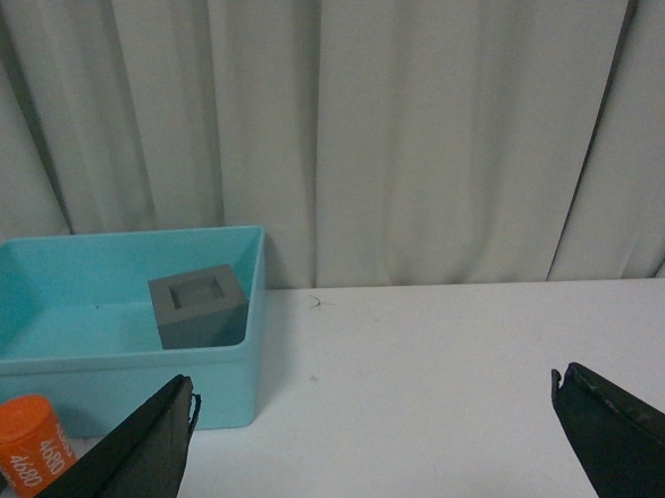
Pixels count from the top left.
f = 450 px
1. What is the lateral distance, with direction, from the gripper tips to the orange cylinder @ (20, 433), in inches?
8.7 inches to the left
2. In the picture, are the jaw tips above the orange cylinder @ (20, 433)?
Yes
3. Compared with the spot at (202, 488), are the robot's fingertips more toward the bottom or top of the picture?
Top
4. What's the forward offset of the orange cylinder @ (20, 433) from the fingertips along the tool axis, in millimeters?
About 143 millimeters
